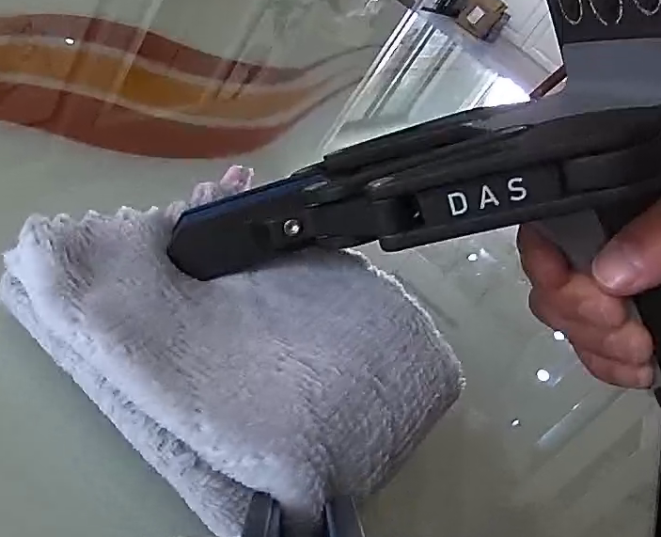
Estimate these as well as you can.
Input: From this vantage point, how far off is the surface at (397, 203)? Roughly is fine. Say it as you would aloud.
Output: nineteen centimetres
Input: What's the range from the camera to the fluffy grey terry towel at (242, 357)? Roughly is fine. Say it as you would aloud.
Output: seventeen centimetres
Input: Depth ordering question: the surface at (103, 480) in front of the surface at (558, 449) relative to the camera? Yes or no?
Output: yes
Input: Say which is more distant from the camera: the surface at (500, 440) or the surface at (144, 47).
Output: the surface at (144, 47)
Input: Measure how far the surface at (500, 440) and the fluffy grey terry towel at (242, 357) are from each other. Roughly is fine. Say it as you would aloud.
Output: thirteen centimetres
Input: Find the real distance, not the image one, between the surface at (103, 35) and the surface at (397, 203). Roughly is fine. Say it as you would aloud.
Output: twenty-three centimetres
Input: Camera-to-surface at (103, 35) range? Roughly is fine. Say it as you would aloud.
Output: thirty-four centimetres
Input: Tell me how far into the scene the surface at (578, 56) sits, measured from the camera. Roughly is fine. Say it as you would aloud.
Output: twenty-three centimetres
